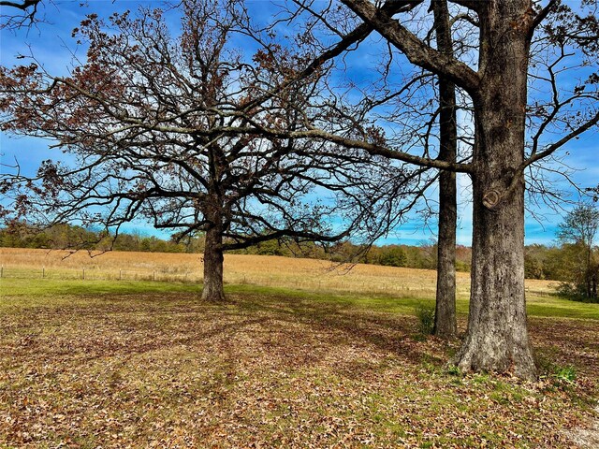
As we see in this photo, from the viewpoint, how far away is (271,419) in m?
4.95

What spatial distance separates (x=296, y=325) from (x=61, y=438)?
25.2 feet

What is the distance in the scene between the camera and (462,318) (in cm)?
1717

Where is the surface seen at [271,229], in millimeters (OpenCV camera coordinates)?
(-1236, 230, 16625)

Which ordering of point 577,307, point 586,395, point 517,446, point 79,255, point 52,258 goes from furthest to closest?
point 79,255
point 52,258
point 577,307
point 586,395
point 517,446

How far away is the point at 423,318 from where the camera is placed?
35.3ft

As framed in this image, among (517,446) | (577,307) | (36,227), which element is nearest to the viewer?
(517,446)

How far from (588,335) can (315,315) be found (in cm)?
927

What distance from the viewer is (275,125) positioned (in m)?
8.05

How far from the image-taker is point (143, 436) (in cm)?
458

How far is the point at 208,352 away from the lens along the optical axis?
317 inches

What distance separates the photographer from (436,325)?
405 inches

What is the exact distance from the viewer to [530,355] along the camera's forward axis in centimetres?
621

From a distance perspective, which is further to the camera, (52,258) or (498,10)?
(52,258)

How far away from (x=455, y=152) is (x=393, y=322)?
6427 millimetres

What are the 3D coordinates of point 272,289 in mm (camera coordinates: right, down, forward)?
(-1921, 4684, 26750)

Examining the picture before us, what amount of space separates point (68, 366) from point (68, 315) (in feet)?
20.4

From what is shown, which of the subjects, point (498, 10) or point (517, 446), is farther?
point (498, 10)

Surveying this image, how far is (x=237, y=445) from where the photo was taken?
432cm

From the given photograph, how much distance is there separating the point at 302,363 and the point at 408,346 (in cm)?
314

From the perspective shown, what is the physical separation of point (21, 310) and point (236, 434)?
12.6 m

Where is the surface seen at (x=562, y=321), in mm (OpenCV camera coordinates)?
(11925, 4385, 16812)

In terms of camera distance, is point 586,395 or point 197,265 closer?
point 586,395
